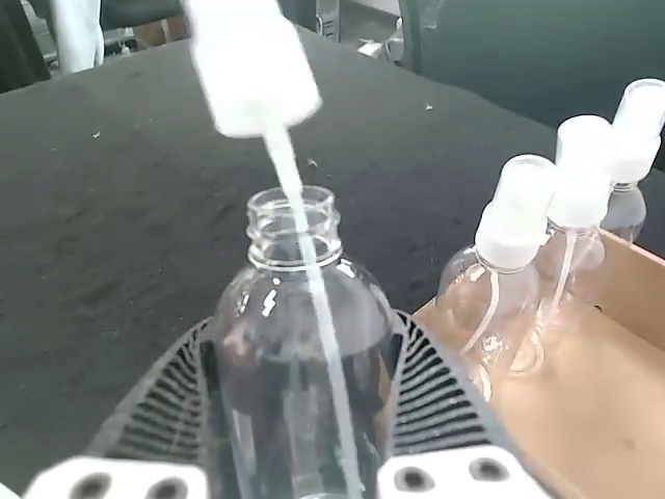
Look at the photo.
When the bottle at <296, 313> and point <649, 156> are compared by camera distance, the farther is point <649, 156>.
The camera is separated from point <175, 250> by 32.1 cm.
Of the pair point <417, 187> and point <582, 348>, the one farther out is point <417, 187>.
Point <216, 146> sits 40.7 cm from the camera.
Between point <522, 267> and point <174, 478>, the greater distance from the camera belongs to point <522, 267>.
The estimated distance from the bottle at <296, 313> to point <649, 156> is 18.2 cm.
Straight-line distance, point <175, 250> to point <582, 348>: 25.7 cm.
